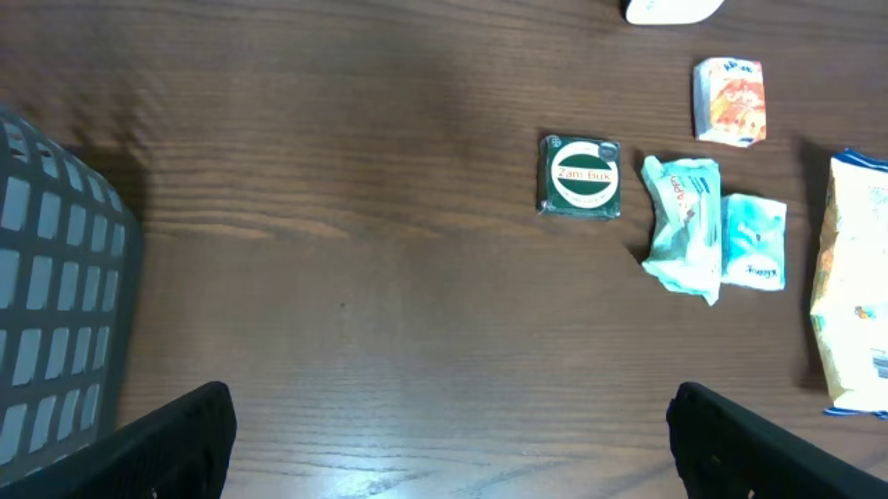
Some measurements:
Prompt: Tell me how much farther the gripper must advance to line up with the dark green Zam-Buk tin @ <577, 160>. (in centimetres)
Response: 28.9

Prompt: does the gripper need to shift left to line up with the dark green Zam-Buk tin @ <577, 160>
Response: No

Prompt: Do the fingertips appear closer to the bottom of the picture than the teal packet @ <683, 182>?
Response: Yes

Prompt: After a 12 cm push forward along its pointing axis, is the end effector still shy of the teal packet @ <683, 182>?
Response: Yes

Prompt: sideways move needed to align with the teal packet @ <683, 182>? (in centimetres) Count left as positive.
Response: -19.4

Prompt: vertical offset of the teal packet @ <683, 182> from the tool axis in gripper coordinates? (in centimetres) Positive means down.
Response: 3.9

